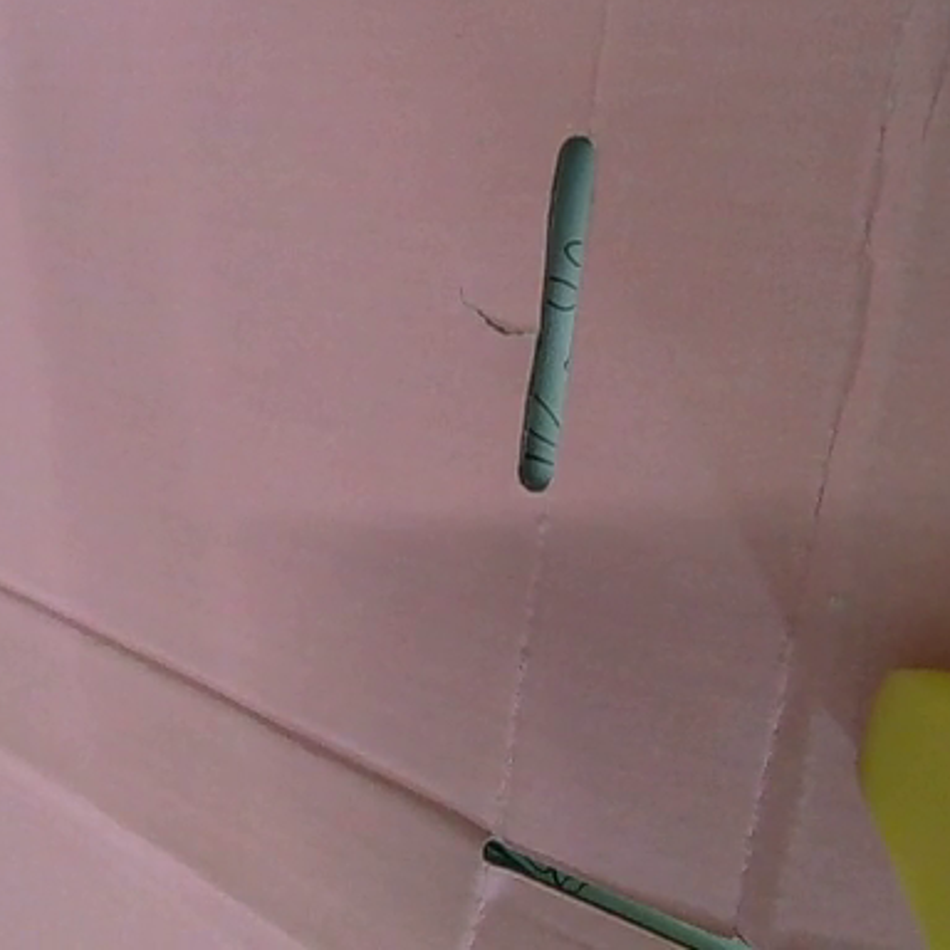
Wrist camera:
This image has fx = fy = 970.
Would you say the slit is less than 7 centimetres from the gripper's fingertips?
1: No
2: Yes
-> 2: Yes
